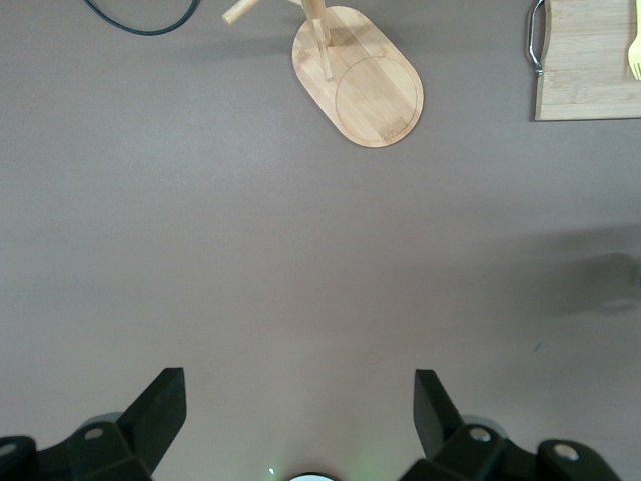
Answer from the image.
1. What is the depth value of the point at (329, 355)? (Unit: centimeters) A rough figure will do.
It's roughly 66 cm from the lens.
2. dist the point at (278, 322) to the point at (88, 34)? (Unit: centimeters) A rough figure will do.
~54 cm
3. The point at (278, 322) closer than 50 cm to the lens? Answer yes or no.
No.
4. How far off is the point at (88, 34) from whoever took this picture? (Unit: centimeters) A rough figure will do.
59 cm.
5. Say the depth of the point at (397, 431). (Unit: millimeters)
The point at (397, 431) sits about 684 mm away.
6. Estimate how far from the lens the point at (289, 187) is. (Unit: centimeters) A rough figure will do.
61 cm or so.
